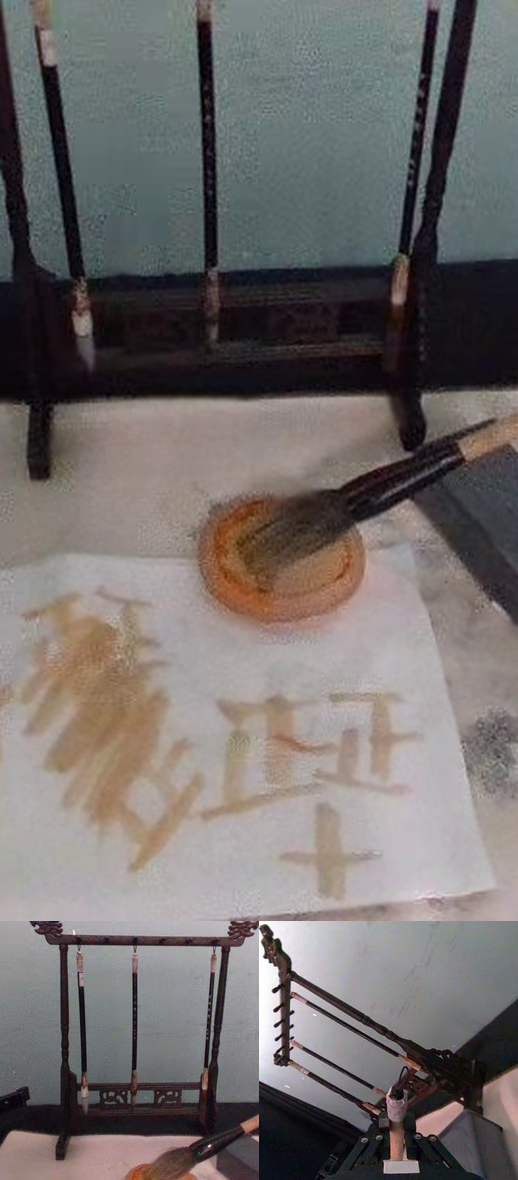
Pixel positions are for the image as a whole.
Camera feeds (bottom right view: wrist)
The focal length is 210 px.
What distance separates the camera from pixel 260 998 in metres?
0.618

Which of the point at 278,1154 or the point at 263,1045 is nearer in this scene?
the point at 263,1045

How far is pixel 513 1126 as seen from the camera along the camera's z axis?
23.1cm

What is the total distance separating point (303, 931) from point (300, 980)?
19.0 centimetres

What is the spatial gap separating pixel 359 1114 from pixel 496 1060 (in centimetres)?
78.0

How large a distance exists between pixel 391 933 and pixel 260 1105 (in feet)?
3.464

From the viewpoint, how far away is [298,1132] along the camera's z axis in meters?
1.036

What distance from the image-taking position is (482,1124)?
9.00 inches

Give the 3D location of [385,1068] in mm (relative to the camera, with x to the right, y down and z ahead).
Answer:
(-9, 56, 659)

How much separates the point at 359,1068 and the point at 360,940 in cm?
41.6

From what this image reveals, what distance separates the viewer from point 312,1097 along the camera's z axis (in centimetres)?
103.5

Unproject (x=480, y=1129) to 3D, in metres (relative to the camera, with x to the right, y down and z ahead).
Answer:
(0.096, 0.083, 0.222)

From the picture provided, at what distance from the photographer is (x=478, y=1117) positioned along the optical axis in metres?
0.237

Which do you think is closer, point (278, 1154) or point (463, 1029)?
point (463, 1029)

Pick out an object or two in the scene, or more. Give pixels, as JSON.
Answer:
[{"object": "handle", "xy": [397, 1137]}]

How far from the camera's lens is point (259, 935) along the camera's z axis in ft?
1.515

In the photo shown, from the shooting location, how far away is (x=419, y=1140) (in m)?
0.135

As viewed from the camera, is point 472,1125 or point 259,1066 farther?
point 259,1066
